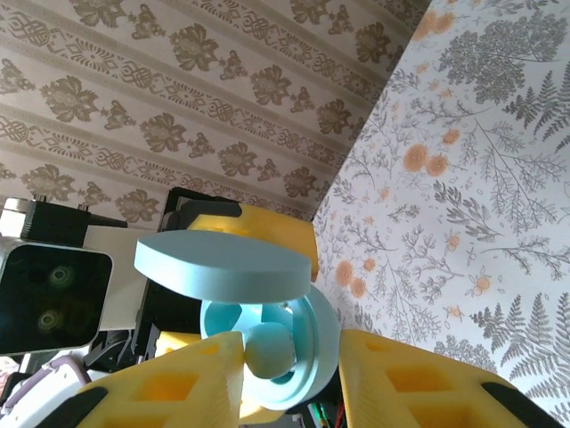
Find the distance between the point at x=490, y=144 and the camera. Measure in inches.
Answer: 15 inches
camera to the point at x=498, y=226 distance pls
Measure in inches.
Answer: 14 inches
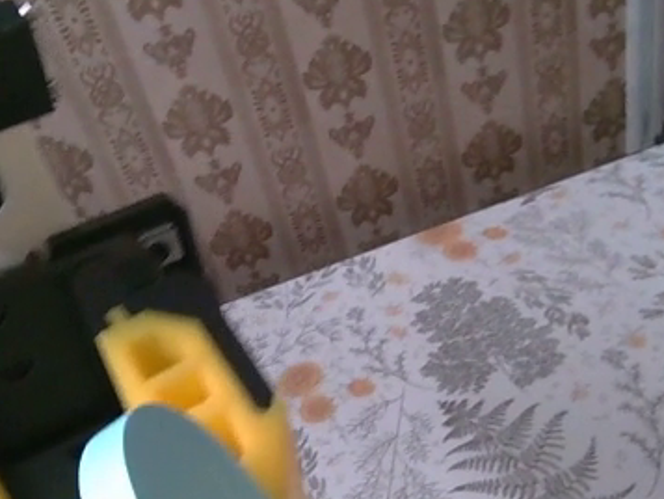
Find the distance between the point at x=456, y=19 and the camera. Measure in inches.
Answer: 28 inches
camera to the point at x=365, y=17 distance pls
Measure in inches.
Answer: 27 inches
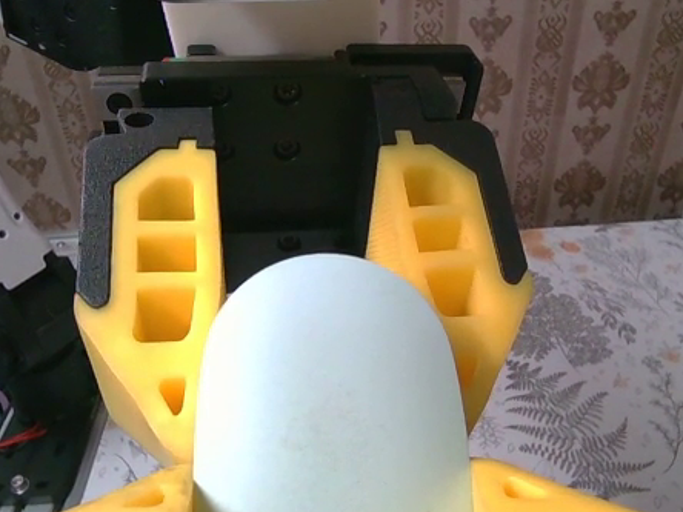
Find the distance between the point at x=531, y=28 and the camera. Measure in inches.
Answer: 27 inches
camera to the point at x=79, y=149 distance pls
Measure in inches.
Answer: 29 inches
